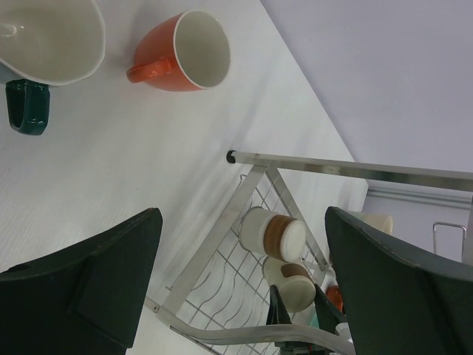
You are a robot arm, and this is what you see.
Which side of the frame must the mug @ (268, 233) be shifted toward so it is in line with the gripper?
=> left
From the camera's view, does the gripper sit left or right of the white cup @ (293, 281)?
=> left
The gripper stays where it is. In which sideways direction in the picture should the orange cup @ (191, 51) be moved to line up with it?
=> right
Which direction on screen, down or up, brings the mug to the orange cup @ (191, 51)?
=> up
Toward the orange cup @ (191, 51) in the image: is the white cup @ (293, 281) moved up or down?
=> up
